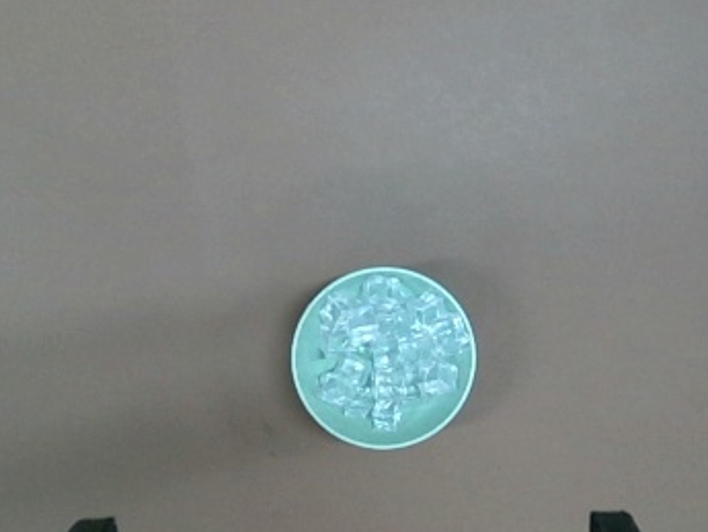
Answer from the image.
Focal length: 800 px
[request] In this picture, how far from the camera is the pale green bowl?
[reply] 23.5 inches
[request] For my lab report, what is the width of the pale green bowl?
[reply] 5.3 inches
